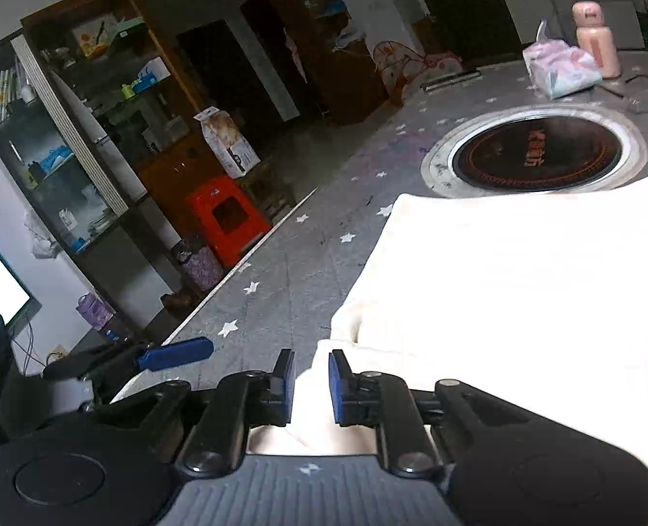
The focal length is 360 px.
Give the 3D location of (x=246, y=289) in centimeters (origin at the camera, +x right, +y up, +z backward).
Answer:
(-8.9, -3.0, -40.7)

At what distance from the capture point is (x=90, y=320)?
1.542 m

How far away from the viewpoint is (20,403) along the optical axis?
0.137 meters

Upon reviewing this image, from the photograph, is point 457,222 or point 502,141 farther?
point 502,141

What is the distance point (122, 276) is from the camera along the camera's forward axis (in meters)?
1.710

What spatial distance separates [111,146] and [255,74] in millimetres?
3437

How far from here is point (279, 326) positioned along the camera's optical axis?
1.052 ft

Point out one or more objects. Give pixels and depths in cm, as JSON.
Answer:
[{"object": "cream garment", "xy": [525, 299], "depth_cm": 20.9}, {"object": "red stool", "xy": [227, 217], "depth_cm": 201.9}]

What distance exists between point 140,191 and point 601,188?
1997 millimetres

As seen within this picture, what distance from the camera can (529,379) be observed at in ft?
0.540

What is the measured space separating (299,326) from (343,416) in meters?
0.217

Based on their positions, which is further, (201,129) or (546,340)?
(201,129)

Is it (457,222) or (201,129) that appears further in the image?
(201,129)

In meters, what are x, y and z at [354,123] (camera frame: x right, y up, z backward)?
(0.338, 1.508, -3.653)

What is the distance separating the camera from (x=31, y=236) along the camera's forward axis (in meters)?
1.386

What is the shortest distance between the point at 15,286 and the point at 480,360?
203.9cm

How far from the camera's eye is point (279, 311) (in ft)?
1.115

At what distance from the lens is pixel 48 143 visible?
4.051 feet
